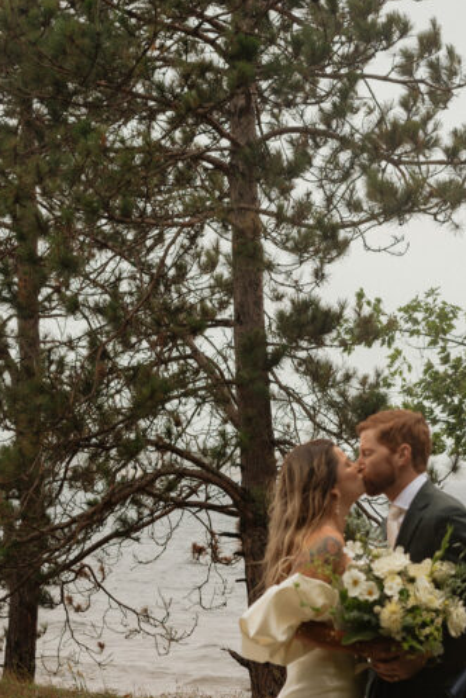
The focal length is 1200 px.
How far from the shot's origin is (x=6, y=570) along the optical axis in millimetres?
10508

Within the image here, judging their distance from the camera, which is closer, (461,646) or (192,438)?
(461,646)

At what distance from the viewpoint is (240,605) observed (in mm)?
46435

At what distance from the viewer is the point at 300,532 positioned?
491 cm

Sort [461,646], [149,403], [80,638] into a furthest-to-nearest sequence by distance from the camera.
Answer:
[80,638]
[149,403]
[461,646]

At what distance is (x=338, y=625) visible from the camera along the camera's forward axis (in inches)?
175

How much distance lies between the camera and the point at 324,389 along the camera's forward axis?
1192 cm

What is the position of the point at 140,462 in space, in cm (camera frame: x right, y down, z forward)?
(-93, 113, 1191)

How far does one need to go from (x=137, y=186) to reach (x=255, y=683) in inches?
229

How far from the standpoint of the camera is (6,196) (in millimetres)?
10797

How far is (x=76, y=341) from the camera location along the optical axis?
37.0 ft

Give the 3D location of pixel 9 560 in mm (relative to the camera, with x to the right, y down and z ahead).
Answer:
(-2001, 1890, 10586)

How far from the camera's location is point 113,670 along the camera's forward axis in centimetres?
2268

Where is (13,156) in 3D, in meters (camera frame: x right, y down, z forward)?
(-2.00, -1.74, 11.18)

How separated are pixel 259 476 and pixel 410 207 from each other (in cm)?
308

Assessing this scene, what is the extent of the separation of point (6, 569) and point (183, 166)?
4.50m

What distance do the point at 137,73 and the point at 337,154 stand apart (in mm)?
2605

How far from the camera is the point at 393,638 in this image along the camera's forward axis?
14.4 ft

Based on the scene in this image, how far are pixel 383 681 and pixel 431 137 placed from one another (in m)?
8.89

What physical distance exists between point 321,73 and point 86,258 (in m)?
3.37

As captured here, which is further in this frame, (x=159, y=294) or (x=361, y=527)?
(x=159, y=294)

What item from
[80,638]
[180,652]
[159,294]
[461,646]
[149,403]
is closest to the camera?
[461,646]

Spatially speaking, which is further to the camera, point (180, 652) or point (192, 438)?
point (180, 652)
